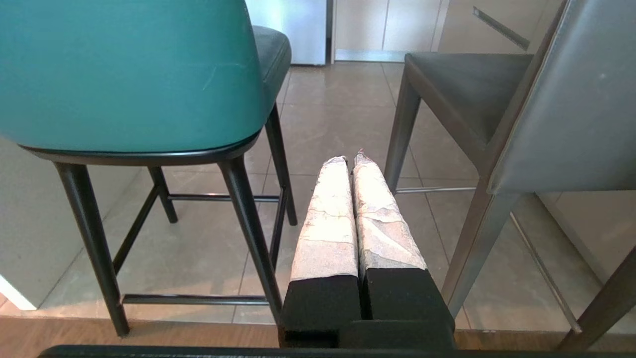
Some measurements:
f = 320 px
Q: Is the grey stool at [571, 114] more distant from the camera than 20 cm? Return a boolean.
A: True
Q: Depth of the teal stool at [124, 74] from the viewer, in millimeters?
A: 336 mm
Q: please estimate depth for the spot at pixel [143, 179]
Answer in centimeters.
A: 124.0 cm
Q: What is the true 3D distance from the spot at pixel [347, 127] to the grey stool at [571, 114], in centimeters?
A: 126.6 cm
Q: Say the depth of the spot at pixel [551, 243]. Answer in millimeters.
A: 1023 mm
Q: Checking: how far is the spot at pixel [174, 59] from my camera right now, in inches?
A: 12.9 in
